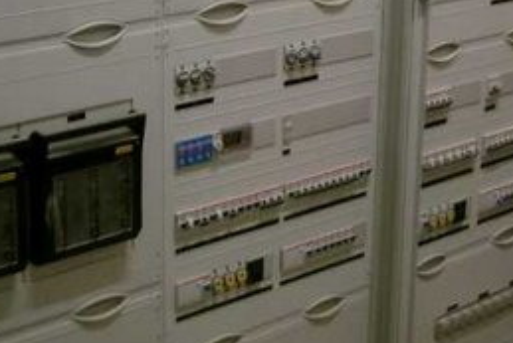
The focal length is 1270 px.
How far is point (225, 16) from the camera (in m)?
2.106
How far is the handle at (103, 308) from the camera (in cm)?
203.4
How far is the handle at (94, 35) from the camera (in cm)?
192.0
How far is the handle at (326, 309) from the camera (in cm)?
241.3
